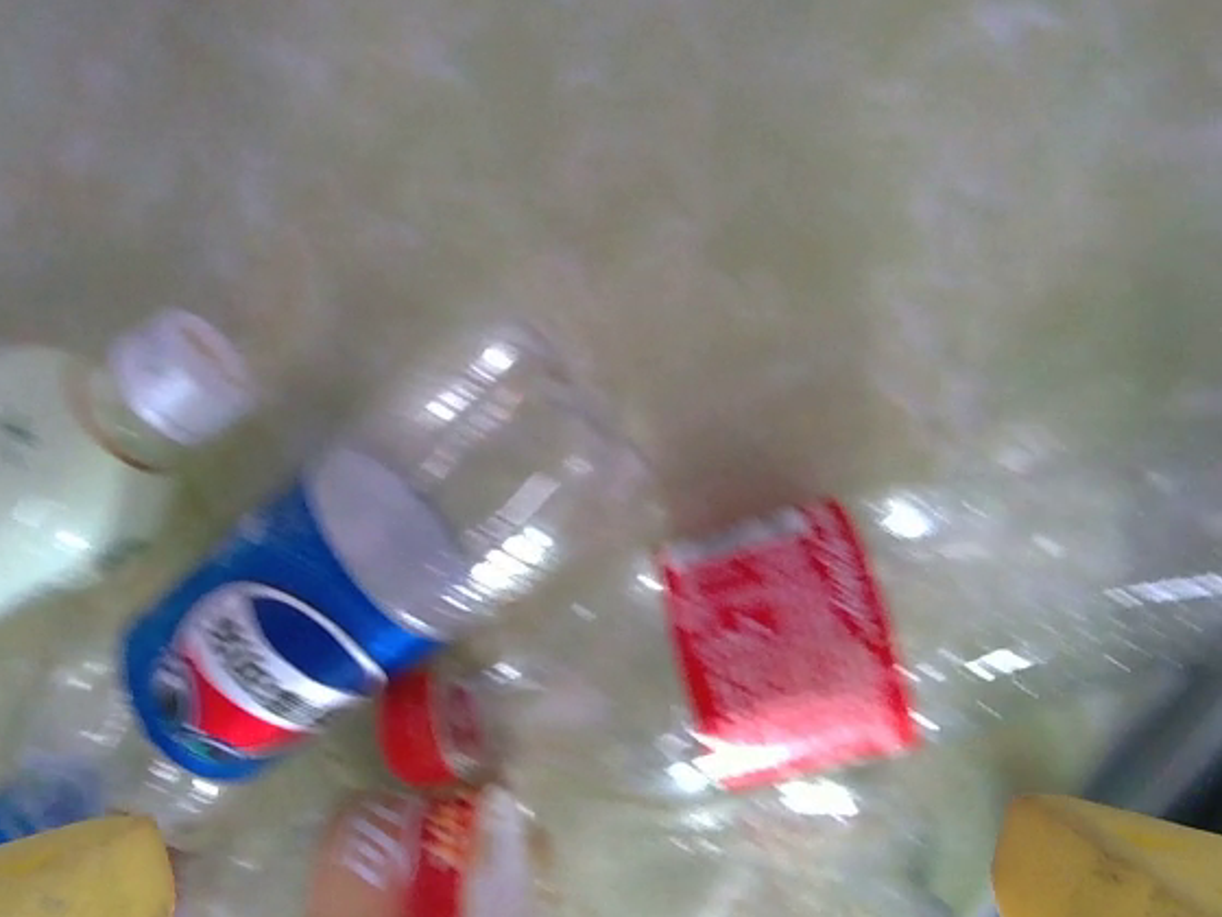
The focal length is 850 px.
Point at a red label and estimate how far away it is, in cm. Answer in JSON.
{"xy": [788, 636], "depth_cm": 18.3}
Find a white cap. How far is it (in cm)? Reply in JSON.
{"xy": [184, 378], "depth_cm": 20.5}
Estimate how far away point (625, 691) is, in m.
0.25
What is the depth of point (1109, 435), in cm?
21.9
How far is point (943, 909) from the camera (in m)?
0.26
